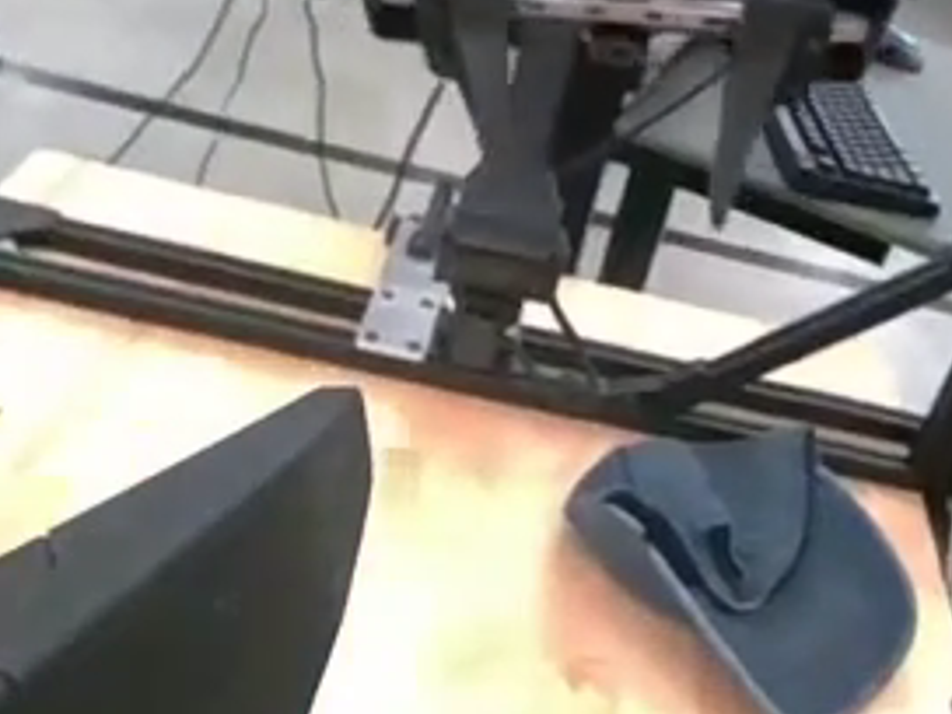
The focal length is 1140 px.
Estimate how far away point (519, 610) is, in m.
0.676
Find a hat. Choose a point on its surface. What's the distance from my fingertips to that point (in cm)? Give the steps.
Where the fingertips would meet: at (747, 419), depth ~ 11.0 cm
Hat: at (722, 526), depth ~ 73.3 cm
Ahead = object depth - fingertip depth = 73.3 - 11.0 = 62.3 cm
Right of the fingertips ~ 4.2 cm
Down from the fingertips ~ 17.8 cm
Straight-line distance = sqrt(ahead**2 + right**2 + down**2) = sqrt(62.3**2 + 4.2**2 + 17.8**2) = 64.9 cm
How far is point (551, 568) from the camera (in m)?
0.708
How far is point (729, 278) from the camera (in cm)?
267.2
